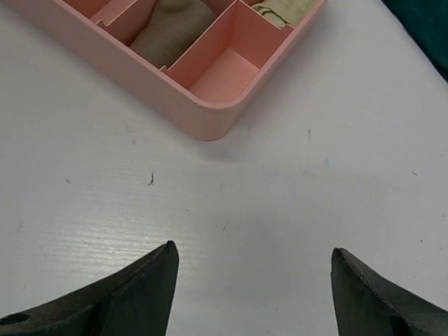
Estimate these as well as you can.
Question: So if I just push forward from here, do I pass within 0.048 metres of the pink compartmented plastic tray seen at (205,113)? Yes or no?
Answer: No.

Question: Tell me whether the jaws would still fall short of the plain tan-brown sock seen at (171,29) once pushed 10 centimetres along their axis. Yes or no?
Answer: Yes.

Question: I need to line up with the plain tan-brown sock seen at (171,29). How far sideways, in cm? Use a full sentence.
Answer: The side-to-side move that centers the gripper on the plain tan-brown sock seen at (171,29) is 8.0 centimetres left.

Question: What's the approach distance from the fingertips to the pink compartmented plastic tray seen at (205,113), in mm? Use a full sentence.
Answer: Along where the gripper points, the separation between its tips and the pink compartmented plastic tray seen at (205,113) is 161 millimetres.

